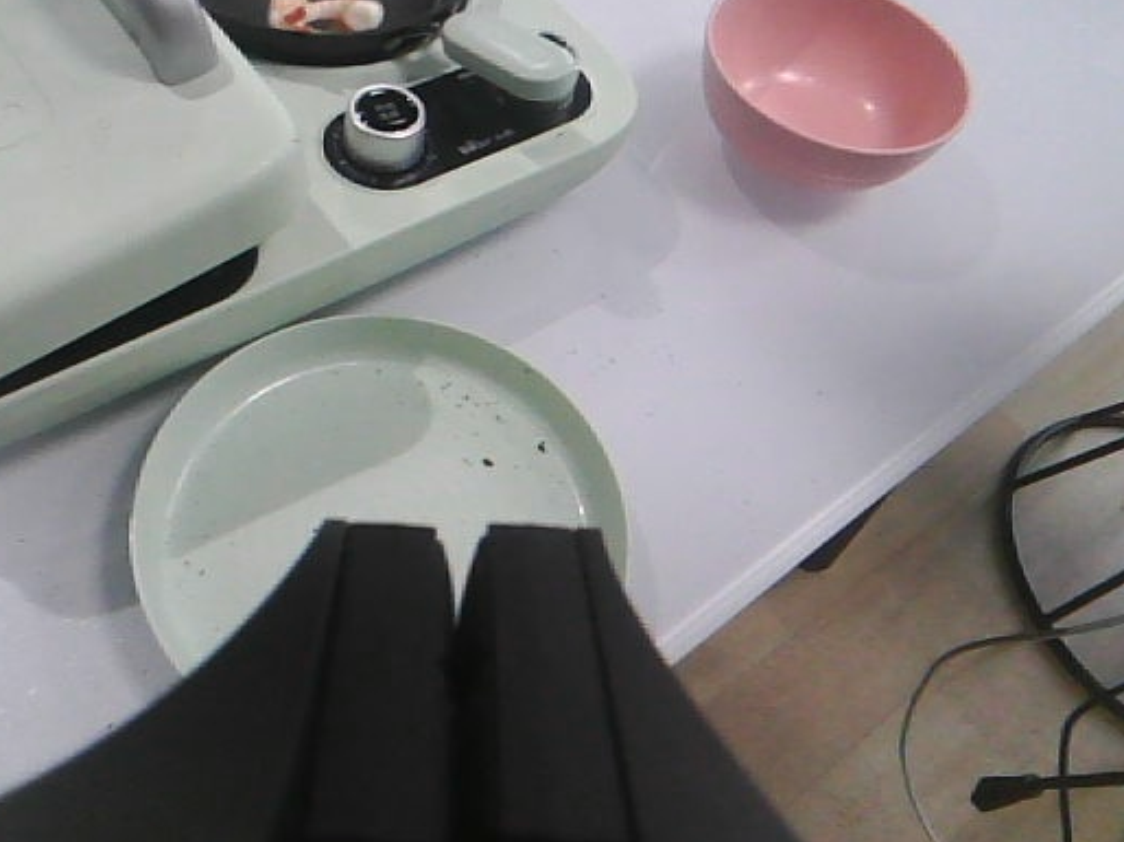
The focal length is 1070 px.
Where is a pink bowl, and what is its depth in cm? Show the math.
Pixel: (834, 88)
Edge pixels: (705, 82), (967, 82)
Size in pixels = 967 − 705 = 262 px
Physical size ≈ 13.4 cm
Depth = focal length × physical size ÷ size in pixels = 1070 × 13.4 ÷ 262 = 54.7 cm
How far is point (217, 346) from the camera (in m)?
0.417
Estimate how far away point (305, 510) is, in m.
0.415
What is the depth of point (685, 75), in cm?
60.6
